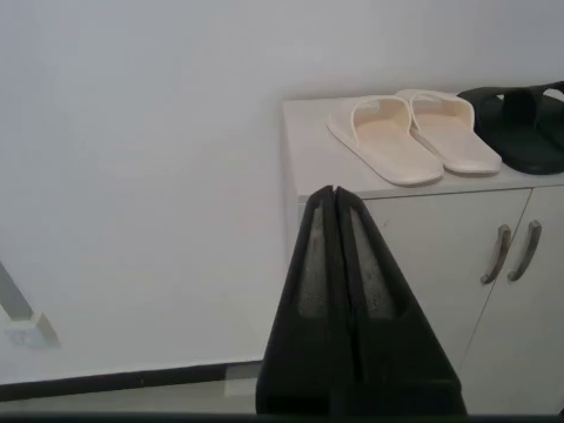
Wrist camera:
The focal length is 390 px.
From the camera's point of view, is point x=241, y=363 or point x=67, y=309 farther away? Answer: Point x=241, y=363, it's more distant.
Using depth, how far is point x=241, y=363 from point x=323, y=172? Answer: 64.0 centimetres or so.
How far does the camera sit from point x=542, y=163? Answer: 34.8 centimetres from the camera.
